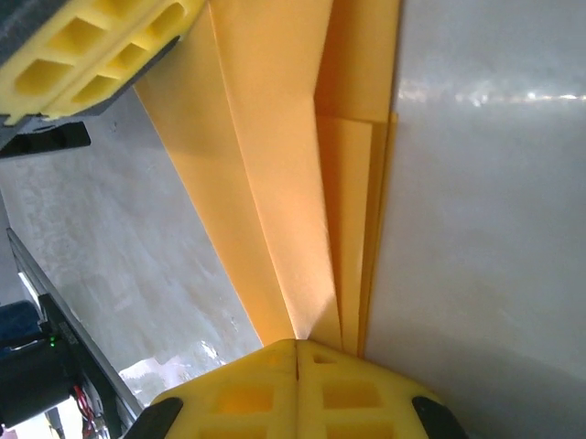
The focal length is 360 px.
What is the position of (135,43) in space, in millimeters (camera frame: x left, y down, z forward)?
(35, -40, 79)

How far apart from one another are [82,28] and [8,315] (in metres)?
0.554

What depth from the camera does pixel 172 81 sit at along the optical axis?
102 millimetres

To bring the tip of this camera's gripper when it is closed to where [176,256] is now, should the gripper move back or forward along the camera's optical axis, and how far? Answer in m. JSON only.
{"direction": "forward", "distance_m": 0.043}

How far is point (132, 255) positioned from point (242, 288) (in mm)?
88

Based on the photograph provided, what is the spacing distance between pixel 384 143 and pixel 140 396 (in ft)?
0.772

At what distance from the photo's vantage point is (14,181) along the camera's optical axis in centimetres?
37.8

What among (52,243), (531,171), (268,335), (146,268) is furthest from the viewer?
(52,243)

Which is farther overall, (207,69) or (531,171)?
(207,69)

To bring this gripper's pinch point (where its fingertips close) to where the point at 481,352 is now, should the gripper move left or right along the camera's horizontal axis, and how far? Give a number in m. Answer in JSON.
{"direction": "right", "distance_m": 0.031}

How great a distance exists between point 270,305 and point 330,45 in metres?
0.065

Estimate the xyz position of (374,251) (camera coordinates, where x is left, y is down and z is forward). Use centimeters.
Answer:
(-1.6, 0.5, 7.0)

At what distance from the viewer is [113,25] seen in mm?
63

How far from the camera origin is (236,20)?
7.6 centimetres

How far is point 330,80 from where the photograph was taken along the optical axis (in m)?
0.066

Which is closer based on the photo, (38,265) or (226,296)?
(226,296)

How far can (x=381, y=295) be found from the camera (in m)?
0.072

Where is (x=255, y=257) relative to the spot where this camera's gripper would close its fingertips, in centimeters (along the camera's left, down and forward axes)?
(1.1, -2.6, 0.5)

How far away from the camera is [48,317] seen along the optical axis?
38.5 centimetres

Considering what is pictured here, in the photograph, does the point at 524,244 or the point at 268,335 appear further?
the point at 268,335

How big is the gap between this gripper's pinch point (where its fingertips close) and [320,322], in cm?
1.7

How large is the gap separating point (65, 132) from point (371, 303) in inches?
4.35

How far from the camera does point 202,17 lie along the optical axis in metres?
0.083

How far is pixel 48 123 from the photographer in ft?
0.269

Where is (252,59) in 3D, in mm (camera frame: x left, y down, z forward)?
(9, -35, 77)

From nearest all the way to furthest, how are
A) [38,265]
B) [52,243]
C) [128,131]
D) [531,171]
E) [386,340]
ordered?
[531,171], [386,340], [128,131], [52,243], [38,265]

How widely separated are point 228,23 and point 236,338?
3.61 inches
